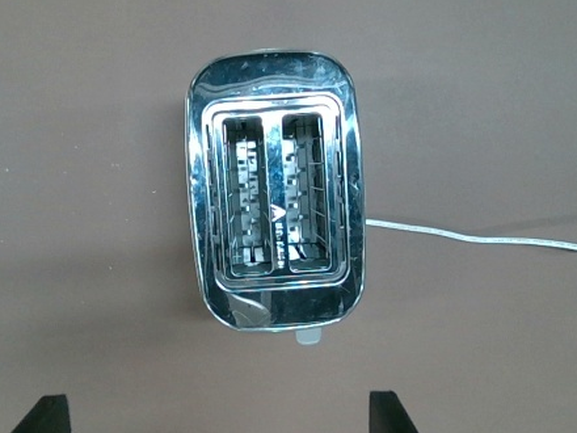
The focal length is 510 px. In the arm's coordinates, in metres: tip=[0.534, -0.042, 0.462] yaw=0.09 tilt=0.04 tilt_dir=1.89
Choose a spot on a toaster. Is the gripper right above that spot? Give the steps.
Toaster: pixel (276, 206)
Going straight down, the gripper lands at: (241, 254)
Gap right in the picture ≈ 0.031 m
Gap up in the picture ≈ 0.045 m
Picture right, in the arm's axes = (cos(yaw), sin(yaw)) = (cos(0.09), sin(0.09)) = (0.996, 0.090)
Picture up, in the arm's axes = (-sin(yaw), cos(yaw)) = (-0.090, 0.996)
Move = gap right × picture right + gap up × picture up = 0.031 × (0.996, 0.090) + 0.045 × (-0.090, 0.996) = (0.027, 0.048) m
Goal = tip + move = (0.534, -0.042) + (0.027, 0.048) = (0.561, 0.006) m
Distance to move = √(0.027² + 0.048²) = 0.055 m
Lined up (within 0.02 m)? 0.055 ≥ 0.02, so no
